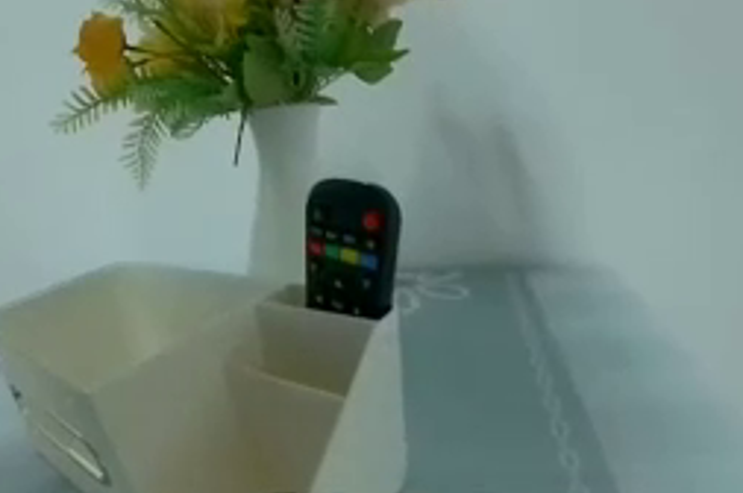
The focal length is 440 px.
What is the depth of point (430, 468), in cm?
23.2
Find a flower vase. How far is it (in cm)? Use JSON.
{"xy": [274, 22], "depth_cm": 25.4}
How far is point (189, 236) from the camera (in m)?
0.568
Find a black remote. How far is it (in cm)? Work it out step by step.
Position in the image: (353, 245)
Edge pixels: (350, 315), (355, 180)
Span in pixels = √((355 - 350)² + (315 - 180)²) = 135 px
Real span ≈ 5.9 cm
Distance from the camera = focal length · real span / span in pixels = 440 · 5.9 / 135 = 19.2 cm
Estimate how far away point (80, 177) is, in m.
0.574
